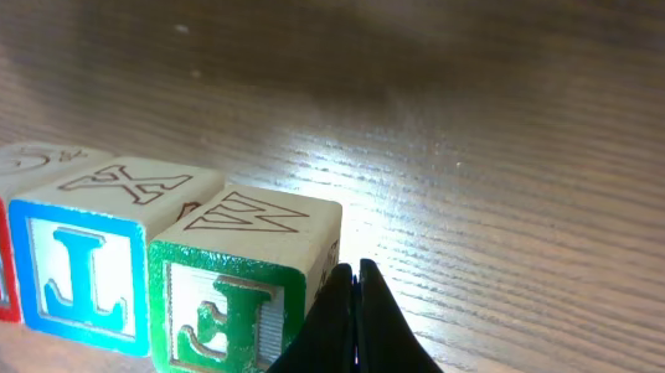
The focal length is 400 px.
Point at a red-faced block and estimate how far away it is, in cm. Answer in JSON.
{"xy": [3, 172], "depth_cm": 10.5}
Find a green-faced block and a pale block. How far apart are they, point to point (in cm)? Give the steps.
Green-faced block: pixel (242, 260), depth ~ 8.5 cm
Pale block: pixel (88, 219), depth ~ 9.1 cm
Offset in the image plane ~ 3.8 cm
Depth offset = 9.1 - 8.5 = 0.6 cm
Total distance = sqrt(offset in the image plane**2 + depth offset**2) = sqrt(3.8**2 + 0.6**2) = 3.8 cm
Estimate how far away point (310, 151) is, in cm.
15.5
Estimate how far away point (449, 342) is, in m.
0.159
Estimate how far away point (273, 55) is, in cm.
15.1
